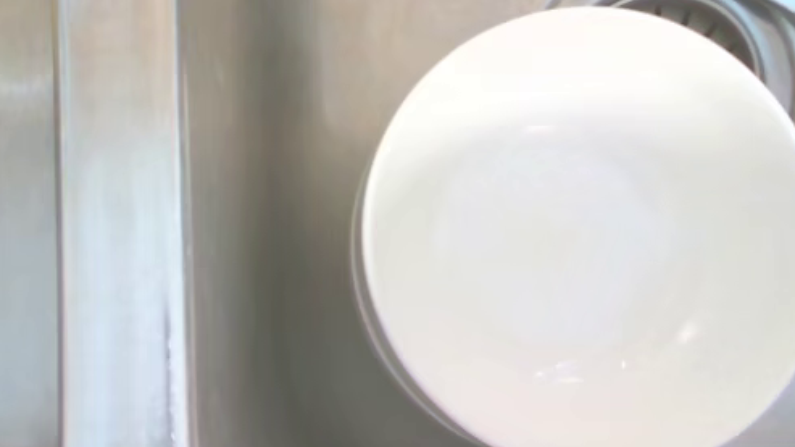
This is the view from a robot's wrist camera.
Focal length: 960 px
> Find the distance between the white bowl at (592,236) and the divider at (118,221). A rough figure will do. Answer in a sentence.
The white bowl and the divider are 18 centimeters apart.
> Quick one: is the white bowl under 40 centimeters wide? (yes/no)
Yes.
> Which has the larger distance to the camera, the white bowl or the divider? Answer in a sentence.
Comparing the white bowl with the divider, the object at greater depth is the white bowl.
